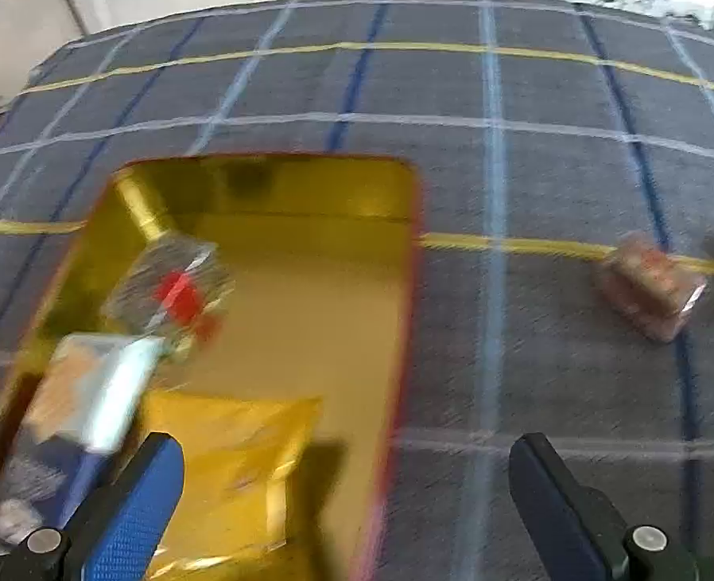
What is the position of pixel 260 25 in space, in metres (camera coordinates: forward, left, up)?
(0.443, 0.097, 0.271)

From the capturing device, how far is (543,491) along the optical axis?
0.283ft

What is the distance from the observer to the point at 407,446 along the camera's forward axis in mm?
199

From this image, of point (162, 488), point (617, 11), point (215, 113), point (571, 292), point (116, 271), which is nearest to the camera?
point (162, 488)

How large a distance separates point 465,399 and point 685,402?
0.361ft

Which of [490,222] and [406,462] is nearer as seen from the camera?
[406,462]

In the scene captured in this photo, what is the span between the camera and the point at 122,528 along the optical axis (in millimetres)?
73

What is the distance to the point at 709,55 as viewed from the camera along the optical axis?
361 millimetres

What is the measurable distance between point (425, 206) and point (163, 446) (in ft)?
0.691

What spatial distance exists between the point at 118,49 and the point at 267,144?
0.319 meters

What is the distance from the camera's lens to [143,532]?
0.081 meters

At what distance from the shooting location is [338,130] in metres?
0.321

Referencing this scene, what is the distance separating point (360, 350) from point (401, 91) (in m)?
0.211

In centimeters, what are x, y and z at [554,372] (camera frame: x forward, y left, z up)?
(20.9, -9.0, -3.7)

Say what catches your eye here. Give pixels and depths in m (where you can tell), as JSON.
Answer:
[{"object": "pale blue-and-tan packet", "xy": [93, 388], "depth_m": 0.173}, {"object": "plaid tablecloth", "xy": [508, 126], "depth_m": 0.308}, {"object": "tin", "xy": [404, 277]}, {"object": "large gold foil packet", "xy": [236, 484], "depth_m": 0.157}, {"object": "pinkish clear-wrapped snack", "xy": [651, 285]}, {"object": "red label", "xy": [172, 285], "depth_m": 0.227}]

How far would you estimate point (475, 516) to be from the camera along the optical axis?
0.586 ft

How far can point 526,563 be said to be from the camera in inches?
6.46

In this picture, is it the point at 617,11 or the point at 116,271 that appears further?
the point at 617,11
